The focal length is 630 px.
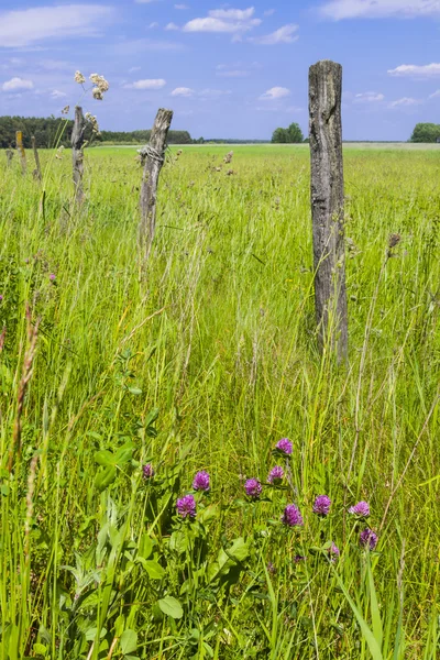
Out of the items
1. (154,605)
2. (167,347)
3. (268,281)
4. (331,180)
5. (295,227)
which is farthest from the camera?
(295,227)

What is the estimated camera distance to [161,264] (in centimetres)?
433

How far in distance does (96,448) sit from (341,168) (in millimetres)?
2303

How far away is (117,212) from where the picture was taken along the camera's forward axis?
780 cm

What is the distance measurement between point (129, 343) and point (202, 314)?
72cm

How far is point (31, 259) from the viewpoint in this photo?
289cm

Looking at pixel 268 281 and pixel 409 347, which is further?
pixel 268 281

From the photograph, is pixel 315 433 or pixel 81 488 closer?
pixel 81 488

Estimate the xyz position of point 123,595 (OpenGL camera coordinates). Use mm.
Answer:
(-205, -567, -1344)

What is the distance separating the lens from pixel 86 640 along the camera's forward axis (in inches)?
46.2

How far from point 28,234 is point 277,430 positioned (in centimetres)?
210

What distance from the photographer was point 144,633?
56.0 inches

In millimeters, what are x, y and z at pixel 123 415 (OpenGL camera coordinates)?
(-327, -290, -2141)

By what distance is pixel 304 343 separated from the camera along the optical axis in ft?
11.4

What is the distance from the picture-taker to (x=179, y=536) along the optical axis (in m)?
1.42

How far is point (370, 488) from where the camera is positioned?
2031 millimetres

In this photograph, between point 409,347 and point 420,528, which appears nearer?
point 420,528

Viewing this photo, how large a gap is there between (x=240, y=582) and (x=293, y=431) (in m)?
0.72

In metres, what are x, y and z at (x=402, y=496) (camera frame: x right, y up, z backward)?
(0.55, -0.50, -1.89)

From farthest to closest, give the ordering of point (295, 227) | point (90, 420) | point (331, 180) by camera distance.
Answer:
point (295, 227), point (331, 180), point (90, 420)

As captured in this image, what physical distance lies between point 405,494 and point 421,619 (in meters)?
0.45

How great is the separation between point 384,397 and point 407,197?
781 cm

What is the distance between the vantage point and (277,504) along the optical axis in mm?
1657
